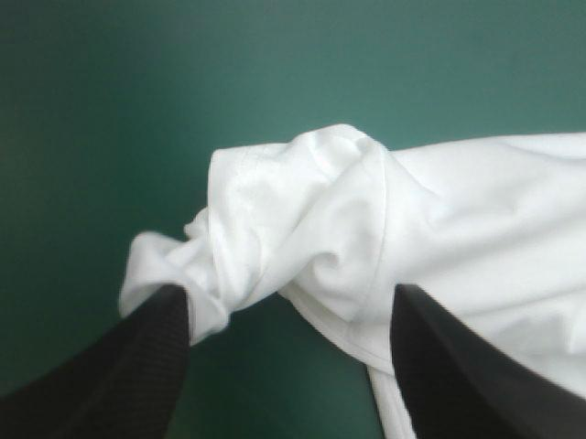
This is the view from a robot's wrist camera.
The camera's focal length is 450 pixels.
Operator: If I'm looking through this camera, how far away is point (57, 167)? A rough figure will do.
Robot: Approximately 23 cm
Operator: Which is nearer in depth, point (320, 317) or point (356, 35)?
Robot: Point (320, 317)
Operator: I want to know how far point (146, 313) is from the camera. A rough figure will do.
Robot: Approximately 10 cm
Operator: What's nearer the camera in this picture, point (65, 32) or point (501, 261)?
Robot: Point (501, 261)
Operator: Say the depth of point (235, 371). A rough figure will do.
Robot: Approximately 22 cm
